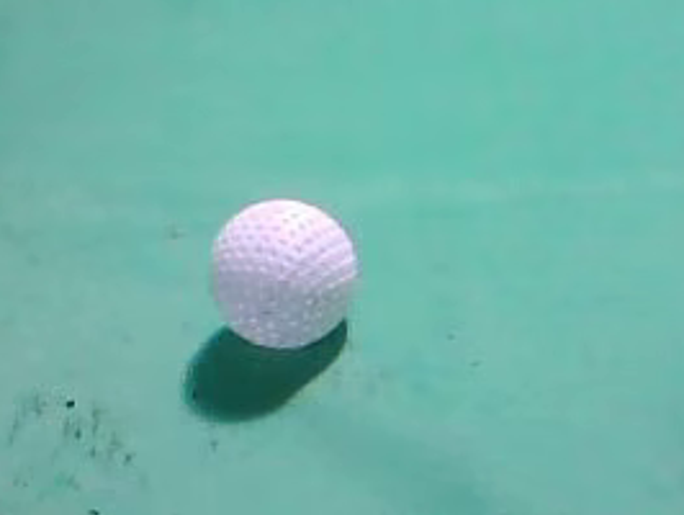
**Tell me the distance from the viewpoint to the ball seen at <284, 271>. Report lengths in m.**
0.334 m.

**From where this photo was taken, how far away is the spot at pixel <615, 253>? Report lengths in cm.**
36.2 cm.

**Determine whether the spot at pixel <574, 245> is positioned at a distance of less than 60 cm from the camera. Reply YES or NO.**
YES.

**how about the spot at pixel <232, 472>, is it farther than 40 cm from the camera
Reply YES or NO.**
NO.

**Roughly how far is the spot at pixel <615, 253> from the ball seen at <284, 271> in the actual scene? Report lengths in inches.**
3.9 in.

